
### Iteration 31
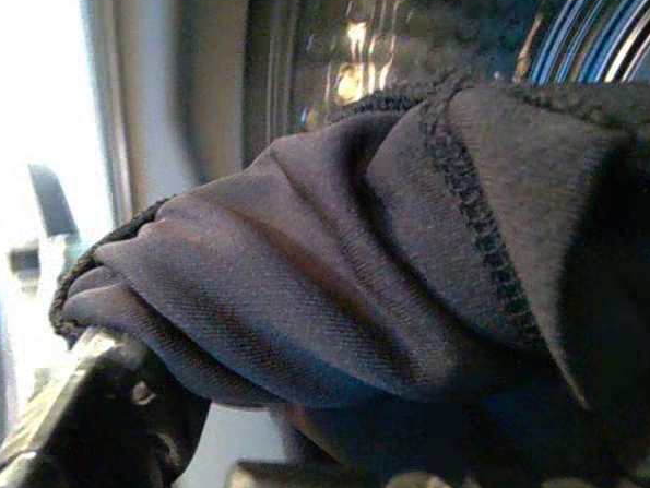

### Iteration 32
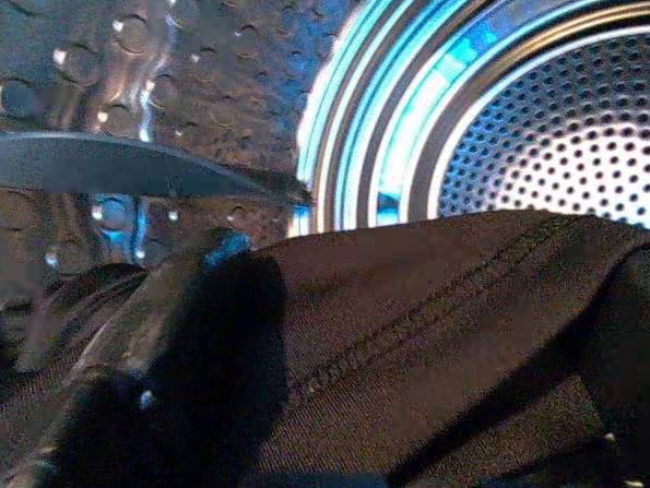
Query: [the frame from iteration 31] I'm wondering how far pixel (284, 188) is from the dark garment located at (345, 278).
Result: 1.8 cm
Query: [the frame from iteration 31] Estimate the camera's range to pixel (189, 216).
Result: 6.9 cm
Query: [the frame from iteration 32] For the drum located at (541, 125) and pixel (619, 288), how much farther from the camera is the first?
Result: 36.0 cm
